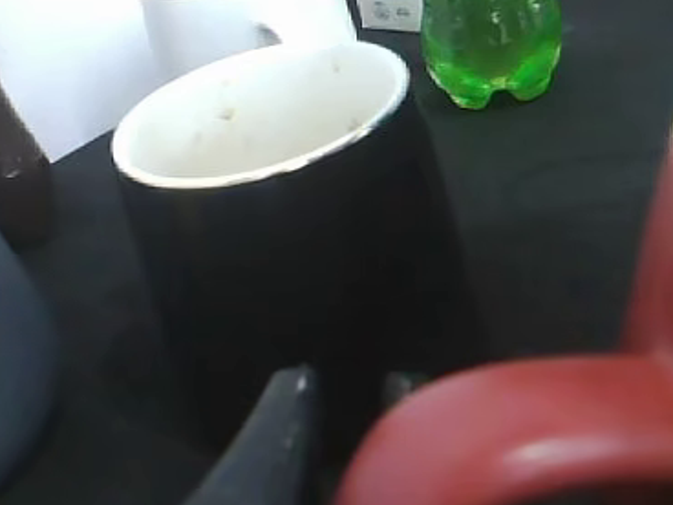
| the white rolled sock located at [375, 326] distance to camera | not in this picture |
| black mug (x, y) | [293, 246] |
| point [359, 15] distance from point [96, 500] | 0.341 meters |
